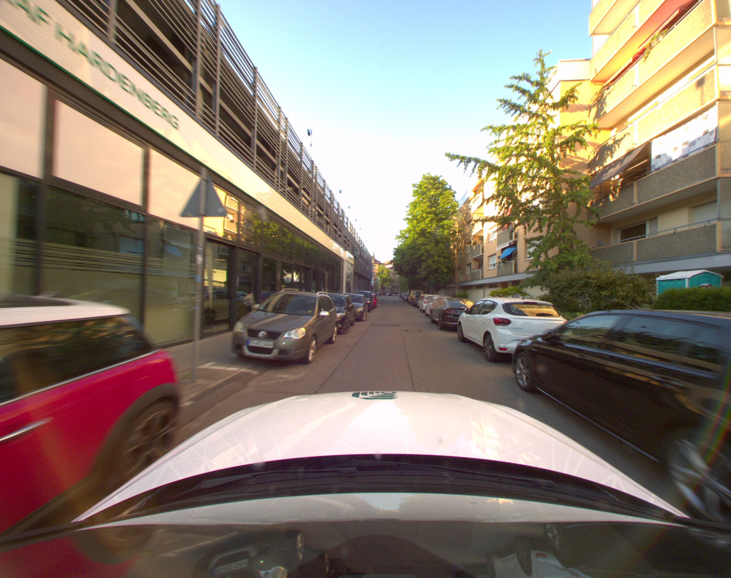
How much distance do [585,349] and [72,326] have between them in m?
4.64

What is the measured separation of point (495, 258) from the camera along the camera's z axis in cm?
2679

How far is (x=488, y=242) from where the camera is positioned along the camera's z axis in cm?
2828

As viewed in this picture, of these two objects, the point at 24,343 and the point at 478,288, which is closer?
the point at 24,343

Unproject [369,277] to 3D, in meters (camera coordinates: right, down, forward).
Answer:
(-0.31, -2.06, 57.69)

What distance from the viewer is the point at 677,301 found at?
638 cm

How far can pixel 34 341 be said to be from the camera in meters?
1.63

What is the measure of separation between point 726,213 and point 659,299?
22.2ft

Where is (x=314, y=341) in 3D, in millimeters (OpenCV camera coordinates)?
(-1267, 1206, 6152)

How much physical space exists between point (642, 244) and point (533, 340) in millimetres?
13036

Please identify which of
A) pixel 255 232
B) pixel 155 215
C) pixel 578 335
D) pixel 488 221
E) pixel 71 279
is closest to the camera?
pixel 578 335

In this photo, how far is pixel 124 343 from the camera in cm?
218

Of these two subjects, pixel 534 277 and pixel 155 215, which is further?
pixel 534 277

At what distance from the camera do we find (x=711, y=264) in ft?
31.5

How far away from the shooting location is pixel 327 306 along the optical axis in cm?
755

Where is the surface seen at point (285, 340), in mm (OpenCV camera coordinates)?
(-1663, 1032, 5350)

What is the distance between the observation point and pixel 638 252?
1261 centimetres

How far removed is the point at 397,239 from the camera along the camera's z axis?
40661 millimetres

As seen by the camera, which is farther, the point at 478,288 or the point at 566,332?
the point at 478,288

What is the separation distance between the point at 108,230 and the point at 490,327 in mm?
21413

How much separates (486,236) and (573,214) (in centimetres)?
1311

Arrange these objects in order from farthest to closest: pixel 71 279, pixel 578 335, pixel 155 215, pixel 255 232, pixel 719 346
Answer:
pixel 255 232
pixel 71 279
pixel 155 215
pixel 578 335
pixel 719 346

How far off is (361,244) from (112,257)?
30.4 m
